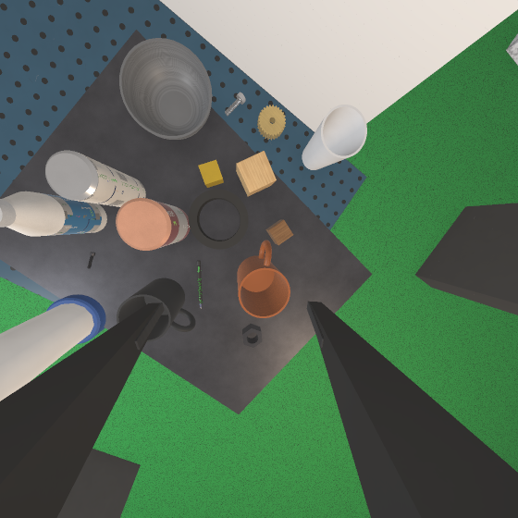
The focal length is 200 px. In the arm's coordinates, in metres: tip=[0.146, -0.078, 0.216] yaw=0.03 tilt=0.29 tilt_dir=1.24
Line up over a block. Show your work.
Block: at (279, 232)
Going straight down, the gripper lands at: (234, 245)
Error right in the picture ≈ 0.082 m
Error up in the picture ≈ 0.026 m
Picture right, in the arm's axes = (cos(yaw), sin(yaw)) = (cos(0.03), sin(0.03)) = (1.000, 0.030)
Picture up, in the arm's axes = (-sin(yaw), cos(yaw)) = (-0.030, 1.000)
Move = error right × picture right + error up × picture up = 0.082 × (1.000, 0.030) + 0.026 × (-0.030, 1.000) = (0.081, 0.028) m
New position = tip + move = (0.146, -0.078) + (0.081, 0.028) = (0.227, -0.050) m
Length of the move = √(0.081² + 0.028²) = 0.086 m
Already lined up (within 0.02 m)? 0.086 ≥ 0.02, so no
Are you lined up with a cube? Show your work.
Cube: at (255, 173)
Going straight down, the gripper lands at: (234, 245)
Error right in the picture ≈ 0.038 m
Error up in the picture ≈ 0.122 m
Picture right, in the arm's axes = (cos(yaw), sin(yaw)) = (cos(0.03), sin(0.03)) = (1.000, 0.030)
Picture up, in the arm's axes = (-sin(yaw), cos(yaw)) = (-0.030, 1.000)
Move = error right × picture right + error up × picture up = 0.038 × (1.000, 0.030) + 0.122 × (-0.030, 1.000) = (0.034, 0.123) m
New position = tip + move = (0.146, -0.078) + (0.034, 0.123) = (0.180, 0.045) m
Length of the move = √(0.034² + 0.123²) = 0.128 m
Lined up (within 0.02 m)? 0.128 ≥ 0.02, so no
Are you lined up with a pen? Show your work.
Pen: at (199, 283)
Going straight down, the gripper lands at: (234, 245)
Error right in the picture ≈ -0.069 m
Error up in the picture ≈ -0.072 m
Picture right, in the arm's axes = (cos(yaw), sin(yaw)) = (cos(0.03), sin(0.03)) = (1.000, 0.030)
Picture up, in the arm's axes = (-sin(yaw), cos(yaw)) = (-0.030, 1.000)
Move = error right × picture right + error up × picture up = -0.069 × (1.000, 0.030) + (-0.072) × (-0.030, 1.000) = (-0.067, -0.074) m
New position = tip + move = (0.146, -0.078) + (-0.067, -0.074) = (0.079, -0.152) m
Length of the move = √((-0.067)² + (-0.074)²) = 0.100 m
Lined up (within 0.02 m)? 0.100 ≥ 0.02, so no
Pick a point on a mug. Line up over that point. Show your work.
Mug: at (262, 285)
Going straight down, the gripper lands at: (234, 245)
Error right in the picture ≈ 0.054 m
Error up in the picture ≈ -0.083 m
Picture right, in the arm's axes = (cos(yaw), sin(yaw)) = (cos(0.03), sin(0.03)) = (1.000, 0.030)
Picture up, in the arm's axes = (-sin(yaw), cos(yaw)) = (-0.030, 1.000)
Move = error right × picture right + error up × picture up = 0.054 × (1.000, 0.030) + (-0.083) × (-0.030, 1.000) = (0.056, -0.081) m
New position = tip + move = (0.146, -0.078) + (0.056, -0.081) = (0.202, -0.159) m
Length of the move = √(0.056² + (-0.081)²) = 0.098 m
Already lined up (within 0.02 m)? 0.098 ≥ 0.02, so no
